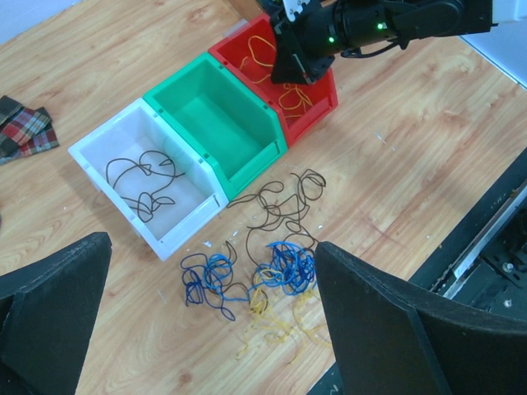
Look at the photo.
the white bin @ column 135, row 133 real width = 11.9 centimetres
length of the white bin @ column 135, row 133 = 18.4 centimetres
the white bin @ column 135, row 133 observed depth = 51.7 centimetres
